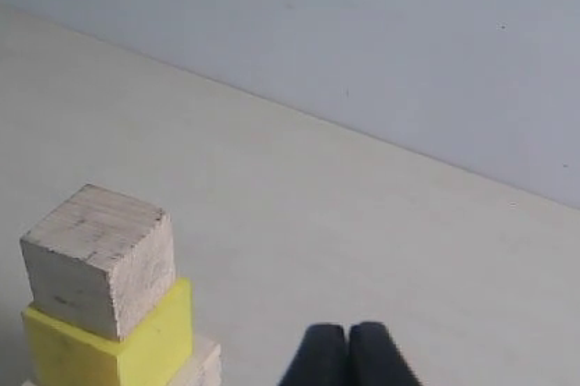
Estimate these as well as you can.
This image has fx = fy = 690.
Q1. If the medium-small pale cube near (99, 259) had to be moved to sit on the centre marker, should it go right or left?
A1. right

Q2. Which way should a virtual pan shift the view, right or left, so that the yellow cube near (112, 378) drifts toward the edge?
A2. right

